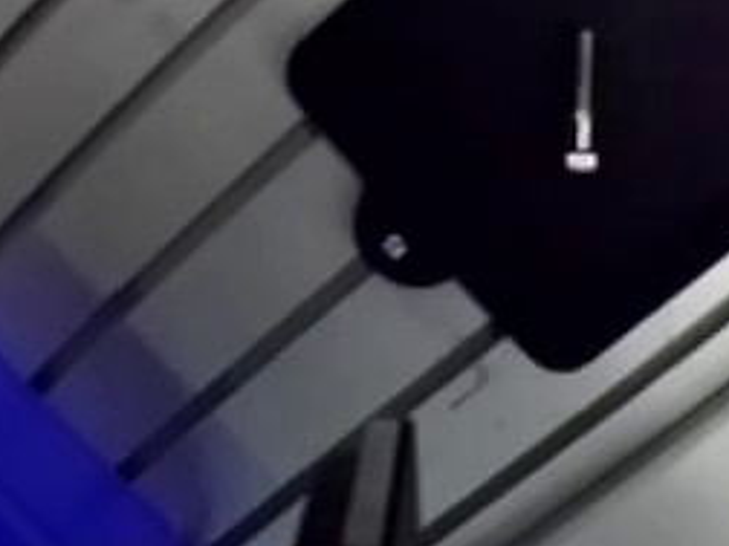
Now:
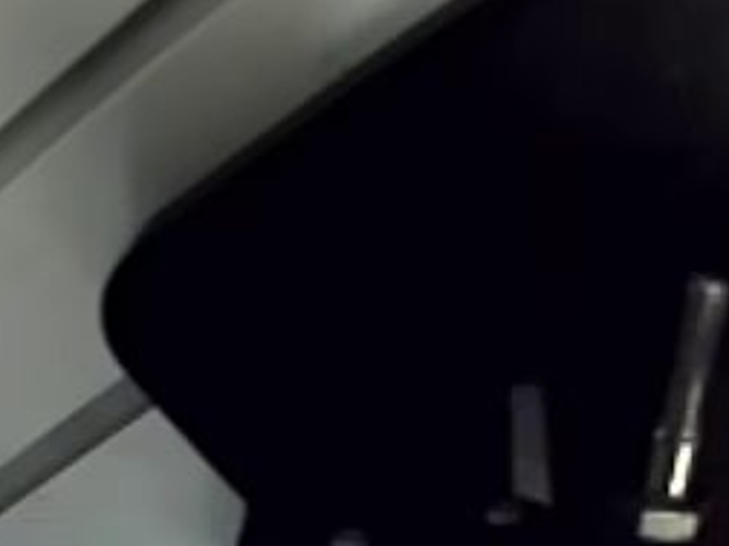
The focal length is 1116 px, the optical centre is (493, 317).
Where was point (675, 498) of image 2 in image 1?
[583, 148]
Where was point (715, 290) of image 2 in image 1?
[588, 35]
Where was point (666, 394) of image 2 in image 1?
[573, 98]
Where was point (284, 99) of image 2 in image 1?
out of view
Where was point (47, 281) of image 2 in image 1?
[249, 79]
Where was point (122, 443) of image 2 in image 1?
[289, 172]
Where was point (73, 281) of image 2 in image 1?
[264, 77]
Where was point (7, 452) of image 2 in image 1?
[221, 186]
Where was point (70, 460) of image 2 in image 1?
[257, 190]
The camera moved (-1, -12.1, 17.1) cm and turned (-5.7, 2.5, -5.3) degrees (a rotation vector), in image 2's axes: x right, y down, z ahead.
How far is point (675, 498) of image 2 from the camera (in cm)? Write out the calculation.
Same point in image 1: (583, 148)
Lens distortion: small
Without the rotation = (583, 148) rotated by (5.7, -2.5, 5.3) degrees = (556, 40)
Shift in y = 40 - 498 = -458 px
Pixels from centre = 40 - 317 = -277 px
Depth = (focal length * move down - pixels from centre * move ahead) / shift = (1116 * (-12.1) - (-277) * 17.1) / (-458) = (-13503.6 - (-4736.7)) / (-458) = -8766.9 / (-458) = 19.1 cm
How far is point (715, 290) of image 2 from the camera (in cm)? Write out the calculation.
Same point in image 1: (588, 35)
Lens distortion: too large to triangulate
Depth: about 18.1 cm
